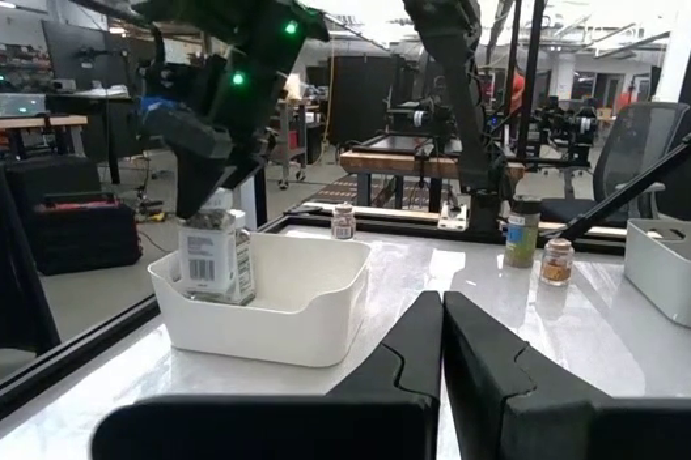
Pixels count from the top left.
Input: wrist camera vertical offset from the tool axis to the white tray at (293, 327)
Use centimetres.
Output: 14.2 centimeters down
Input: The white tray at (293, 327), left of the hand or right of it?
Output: left
